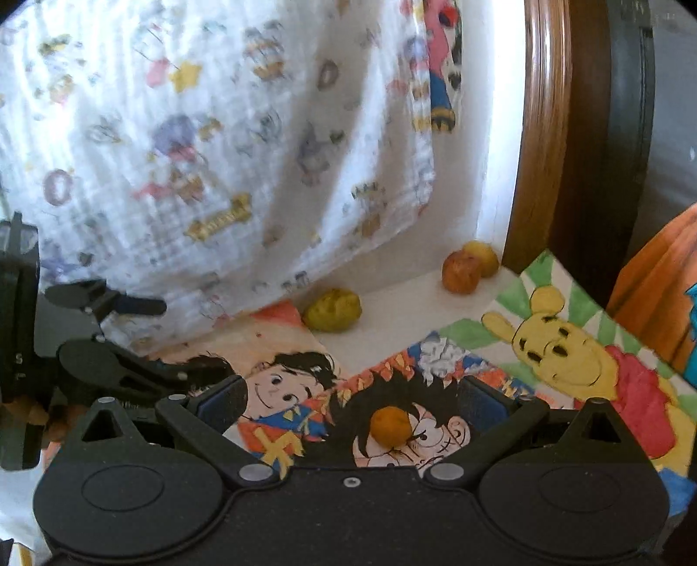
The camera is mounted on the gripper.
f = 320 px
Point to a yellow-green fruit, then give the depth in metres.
[333, 311], 0.384 m
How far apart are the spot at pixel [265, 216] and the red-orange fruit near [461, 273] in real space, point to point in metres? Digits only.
0.289
